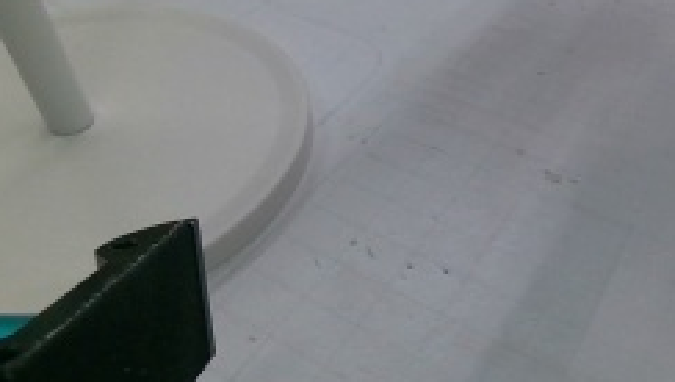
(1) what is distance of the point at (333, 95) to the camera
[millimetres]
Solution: About 318 millimeters.
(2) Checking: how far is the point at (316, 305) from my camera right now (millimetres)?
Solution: About 224 millimeters.
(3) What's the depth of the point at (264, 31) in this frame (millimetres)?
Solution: About 368 millimeters.
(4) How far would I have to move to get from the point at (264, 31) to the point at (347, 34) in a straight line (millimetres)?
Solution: About 48 millimeters.
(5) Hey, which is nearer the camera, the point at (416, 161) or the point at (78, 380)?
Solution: The point at (78, 380).
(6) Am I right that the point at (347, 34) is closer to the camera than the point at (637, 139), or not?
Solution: No.
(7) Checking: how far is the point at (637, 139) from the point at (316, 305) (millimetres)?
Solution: About 181 millimeters.
